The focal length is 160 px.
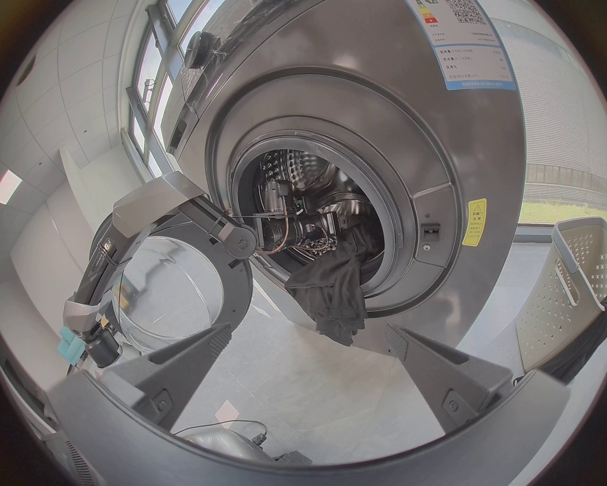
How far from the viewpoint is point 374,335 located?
367 mm

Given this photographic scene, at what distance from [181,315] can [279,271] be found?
299 millimetres

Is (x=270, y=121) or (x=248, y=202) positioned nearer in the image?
(x=270, y=121)

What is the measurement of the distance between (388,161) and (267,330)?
78.6 cm

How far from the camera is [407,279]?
0.716ft

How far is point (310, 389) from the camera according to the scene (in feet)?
1.408

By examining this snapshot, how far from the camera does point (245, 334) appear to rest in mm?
720

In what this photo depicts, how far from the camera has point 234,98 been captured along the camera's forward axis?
6.38 inches

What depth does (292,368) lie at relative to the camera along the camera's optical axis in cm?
51.1

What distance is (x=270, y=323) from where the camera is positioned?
2.382 ft

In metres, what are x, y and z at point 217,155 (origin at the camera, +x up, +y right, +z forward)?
(0.158, -0.157, 0.256)

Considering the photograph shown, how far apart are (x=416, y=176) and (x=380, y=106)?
0.074m

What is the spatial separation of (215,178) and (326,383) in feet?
2.154

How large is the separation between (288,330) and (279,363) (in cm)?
14.9

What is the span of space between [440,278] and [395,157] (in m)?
0.168

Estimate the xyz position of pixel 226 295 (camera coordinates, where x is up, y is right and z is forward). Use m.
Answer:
(-0.141, -0.207, 0.404)

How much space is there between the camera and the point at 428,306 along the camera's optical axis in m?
0.216

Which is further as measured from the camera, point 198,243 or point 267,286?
point 267,286

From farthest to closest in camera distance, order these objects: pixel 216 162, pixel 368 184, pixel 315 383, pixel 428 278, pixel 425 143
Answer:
pixel 315 383, pixel 216 162, pixel 428 278, pixel 368 184, pixel 425 143

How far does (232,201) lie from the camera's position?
0.319 meters

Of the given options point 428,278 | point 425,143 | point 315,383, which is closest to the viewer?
point 425,143

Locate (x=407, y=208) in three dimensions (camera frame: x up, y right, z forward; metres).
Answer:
(0.037, 0.114, 0.161)

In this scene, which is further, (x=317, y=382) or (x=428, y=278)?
(x=317, y=382)
